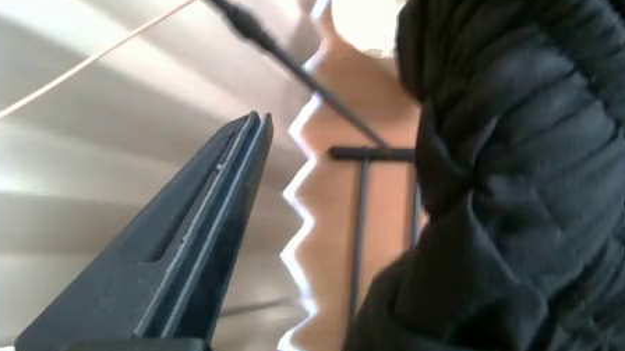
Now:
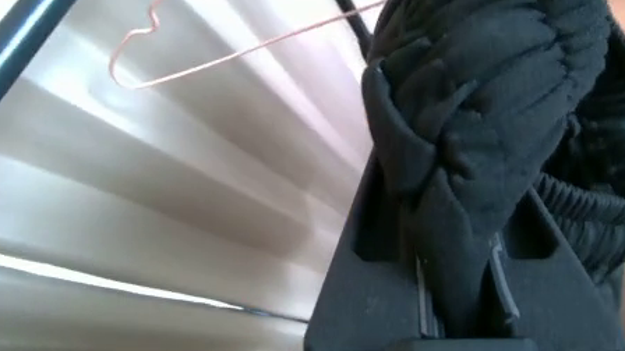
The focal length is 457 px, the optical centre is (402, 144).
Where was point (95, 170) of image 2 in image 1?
out of view
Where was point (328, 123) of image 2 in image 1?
[226, 88]
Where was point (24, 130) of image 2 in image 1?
out of view
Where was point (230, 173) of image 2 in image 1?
[122, 177]
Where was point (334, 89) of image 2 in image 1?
[221, 51]
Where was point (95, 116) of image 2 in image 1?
out of view
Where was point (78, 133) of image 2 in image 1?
out of view
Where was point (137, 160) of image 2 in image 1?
out of view
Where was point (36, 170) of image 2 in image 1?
out of view
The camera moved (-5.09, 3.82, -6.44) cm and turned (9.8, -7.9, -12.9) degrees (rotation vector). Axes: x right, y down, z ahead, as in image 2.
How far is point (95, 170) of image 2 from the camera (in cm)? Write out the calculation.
Same point in image 1: out of view, so can't triangulate
Depth ~ 63.2 cm
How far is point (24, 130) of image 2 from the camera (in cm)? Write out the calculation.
Same point in image 1: out of view, so can't triangulate
Depth ~ 53.3 cm
